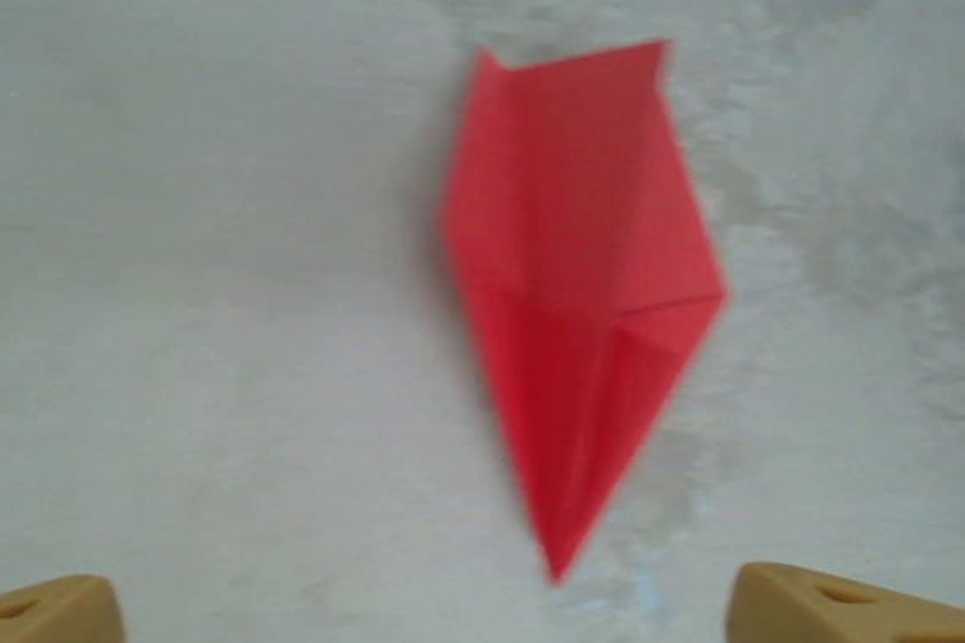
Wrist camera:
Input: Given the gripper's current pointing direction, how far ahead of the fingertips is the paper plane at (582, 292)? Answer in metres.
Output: 0.162m
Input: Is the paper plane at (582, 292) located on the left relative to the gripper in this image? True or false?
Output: false
